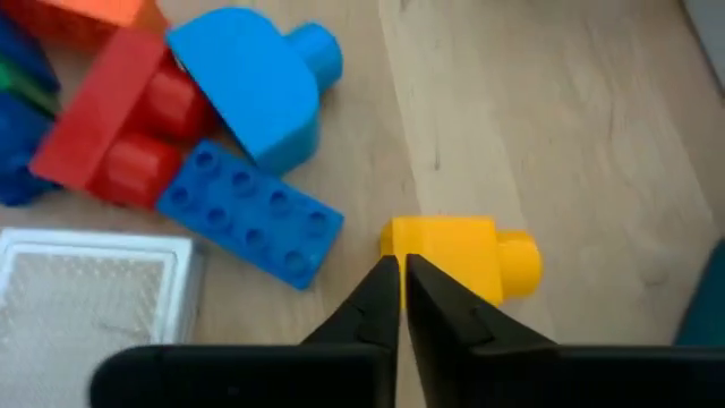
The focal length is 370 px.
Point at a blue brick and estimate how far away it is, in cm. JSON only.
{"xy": [230, 202], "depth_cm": 13.5}
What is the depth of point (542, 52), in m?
0.189
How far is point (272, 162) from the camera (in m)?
0.142
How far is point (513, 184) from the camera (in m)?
0.169
